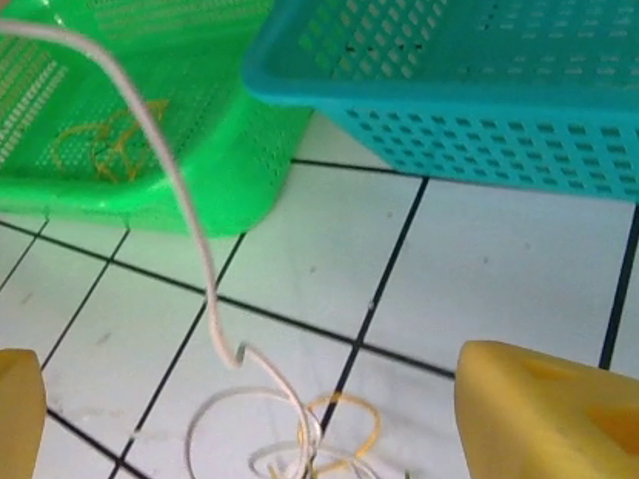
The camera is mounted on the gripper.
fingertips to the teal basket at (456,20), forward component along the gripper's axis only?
31.1 centimetres

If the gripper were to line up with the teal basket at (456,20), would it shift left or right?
right

